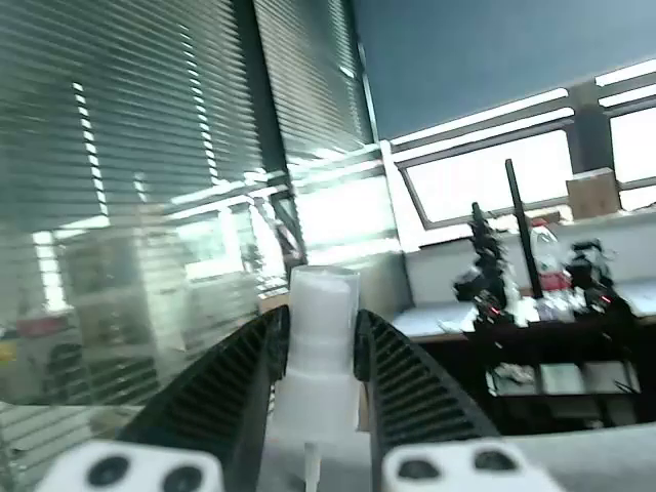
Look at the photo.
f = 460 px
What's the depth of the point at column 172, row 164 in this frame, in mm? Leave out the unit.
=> 973
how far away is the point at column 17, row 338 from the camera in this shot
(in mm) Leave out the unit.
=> 660
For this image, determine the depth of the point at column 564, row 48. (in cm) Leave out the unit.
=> 172.6
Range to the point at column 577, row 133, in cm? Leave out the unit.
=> 180.4
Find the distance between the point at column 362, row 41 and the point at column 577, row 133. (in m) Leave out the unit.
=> 0.970
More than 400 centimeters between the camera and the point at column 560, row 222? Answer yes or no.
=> No.
